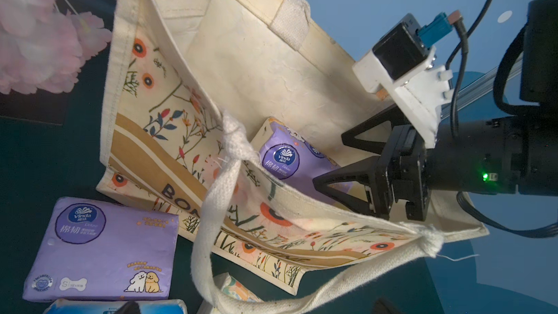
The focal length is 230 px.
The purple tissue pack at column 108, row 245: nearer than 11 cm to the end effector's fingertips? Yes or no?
no
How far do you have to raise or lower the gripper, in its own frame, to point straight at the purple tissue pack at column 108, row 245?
down: 10.1 cm
